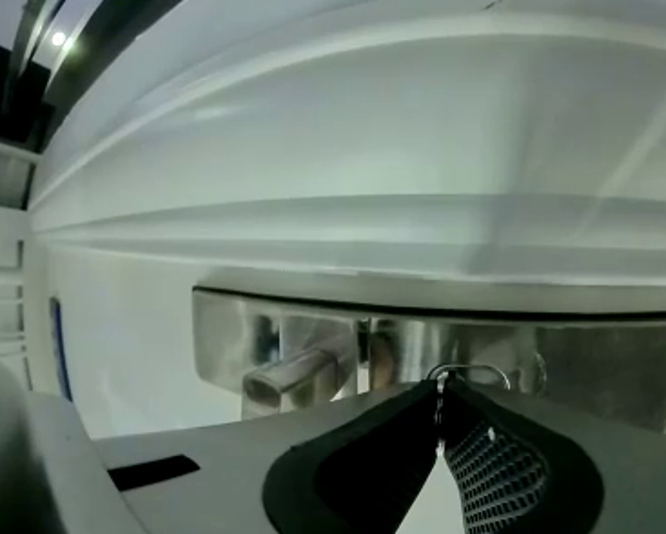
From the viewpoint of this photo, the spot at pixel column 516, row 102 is 7.4 centimetres away.
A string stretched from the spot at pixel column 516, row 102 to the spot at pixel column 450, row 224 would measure 5.4 centimetres.
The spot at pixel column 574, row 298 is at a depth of 8.7 centimetres.
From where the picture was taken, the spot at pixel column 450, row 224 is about 9.9 centimetres away.
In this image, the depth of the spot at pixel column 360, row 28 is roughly 10.7 centimetres.
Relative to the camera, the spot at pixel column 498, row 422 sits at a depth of 6.2 centimetres.
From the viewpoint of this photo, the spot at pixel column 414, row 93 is 9.3 centimetres away.
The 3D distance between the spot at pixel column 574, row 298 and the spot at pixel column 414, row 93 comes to 11.2 centimetres.
